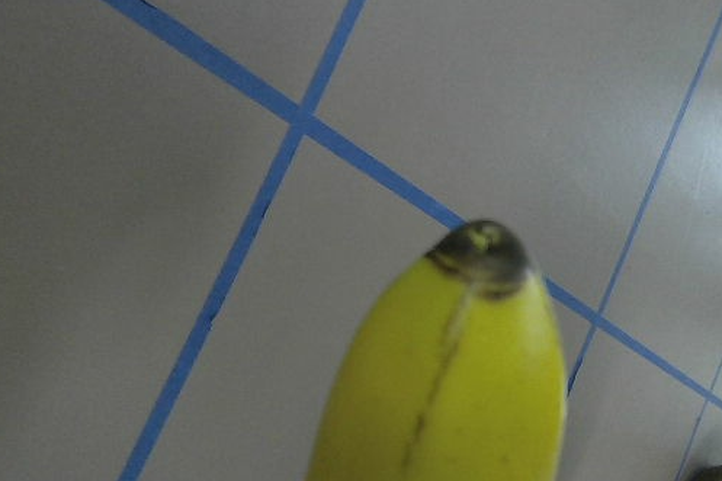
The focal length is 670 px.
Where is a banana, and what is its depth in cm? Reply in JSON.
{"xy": [439, 435], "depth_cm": 14.1}
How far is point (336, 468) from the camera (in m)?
0.150
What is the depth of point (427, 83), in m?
0.379
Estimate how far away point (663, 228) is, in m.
0.643
